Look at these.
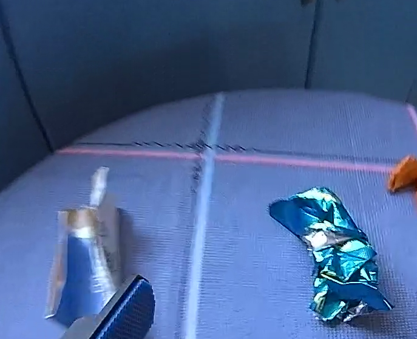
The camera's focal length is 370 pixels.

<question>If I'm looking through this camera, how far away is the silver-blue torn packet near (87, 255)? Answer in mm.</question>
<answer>191 mm</answer>
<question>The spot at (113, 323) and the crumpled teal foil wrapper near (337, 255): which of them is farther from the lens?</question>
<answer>the crumpled teal foil wrapper near (337, 255)</answer>
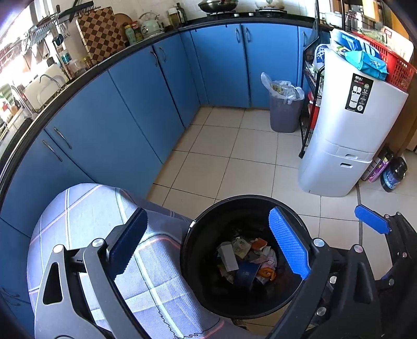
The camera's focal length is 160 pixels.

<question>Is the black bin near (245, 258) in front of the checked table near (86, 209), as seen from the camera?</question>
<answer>no</answer>
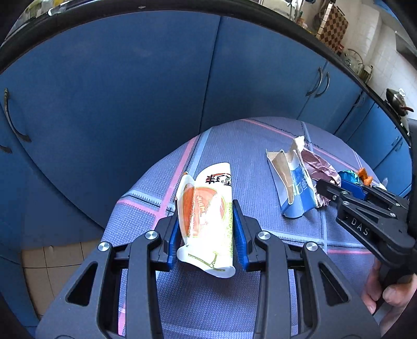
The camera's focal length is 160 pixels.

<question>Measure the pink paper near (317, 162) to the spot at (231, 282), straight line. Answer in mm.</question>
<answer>158 mm</answer>
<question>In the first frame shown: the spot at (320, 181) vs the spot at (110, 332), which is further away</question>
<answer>the spot at (320, 181)</answer>
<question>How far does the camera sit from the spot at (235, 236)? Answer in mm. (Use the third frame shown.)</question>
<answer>90 mm</answer>
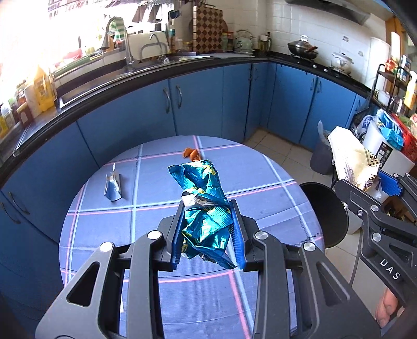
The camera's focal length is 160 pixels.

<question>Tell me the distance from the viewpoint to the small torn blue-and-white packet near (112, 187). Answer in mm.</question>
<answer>322 mm</answer>
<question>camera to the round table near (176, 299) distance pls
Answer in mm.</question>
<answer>183 mm</answer>
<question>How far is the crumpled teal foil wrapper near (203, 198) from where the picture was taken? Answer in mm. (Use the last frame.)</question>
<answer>103 mm</answer>
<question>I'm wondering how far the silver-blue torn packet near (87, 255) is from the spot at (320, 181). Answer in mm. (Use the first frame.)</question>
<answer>151 mm</answer>
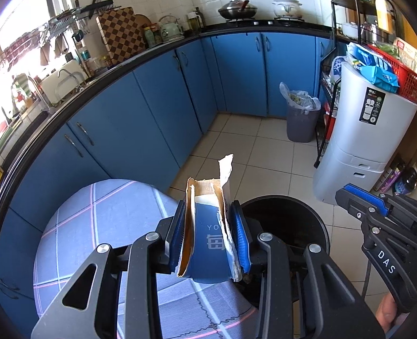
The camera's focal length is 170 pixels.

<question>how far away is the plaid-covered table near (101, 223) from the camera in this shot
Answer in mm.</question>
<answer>269 mm</answer>
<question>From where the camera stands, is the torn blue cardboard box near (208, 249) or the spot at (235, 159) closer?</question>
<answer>the torn blue cardboard box near (208, 249)</answer>
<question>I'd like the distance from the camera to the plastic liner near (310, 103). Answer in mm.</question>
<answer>840 mm</answer>
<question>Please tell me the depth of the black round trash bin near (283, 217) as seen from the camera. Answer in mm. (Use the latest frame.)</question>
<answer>344 mm</answer>
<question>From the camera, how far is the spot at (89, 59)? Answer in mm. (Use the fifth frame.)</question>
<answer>683 mm</answer>
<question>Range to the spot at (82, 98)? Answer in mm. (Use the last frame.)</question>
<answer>423 mm</answer>
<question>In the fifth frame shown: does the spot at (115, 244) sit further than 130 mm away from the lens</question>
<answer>yes</answer>
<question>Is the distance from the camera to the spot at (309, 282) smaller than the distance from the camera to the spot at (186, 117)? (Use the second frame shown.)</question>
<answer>yes</answer>
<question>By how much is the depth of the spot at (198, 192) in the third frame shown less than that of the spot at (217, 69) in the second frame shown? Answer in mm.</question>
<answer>942 mm</answer>
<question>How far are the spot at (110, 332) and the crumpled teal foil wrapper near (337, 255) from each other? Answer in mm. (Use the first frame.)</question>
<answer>121 mm</answer>
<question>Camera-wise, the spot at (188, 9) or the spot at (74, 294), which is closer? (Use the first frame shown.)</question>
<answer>the spot at (74, 294)</answer>
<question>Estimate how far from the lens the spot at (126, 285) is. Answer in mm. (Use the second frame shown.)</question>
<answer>155 mm</answer>
